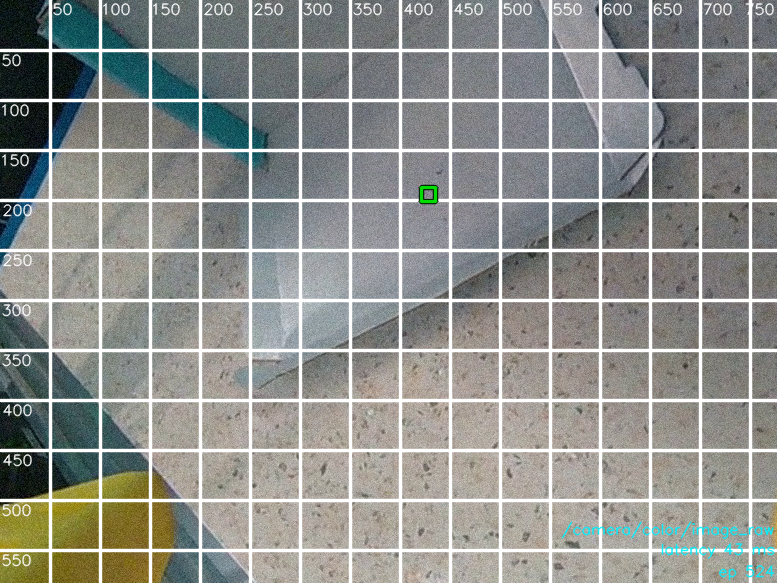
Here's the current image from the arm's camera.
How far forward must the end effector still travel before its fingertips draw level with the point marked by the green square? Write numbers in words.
twenty-one centimetres
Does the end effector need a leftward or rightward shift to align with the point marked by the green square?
left
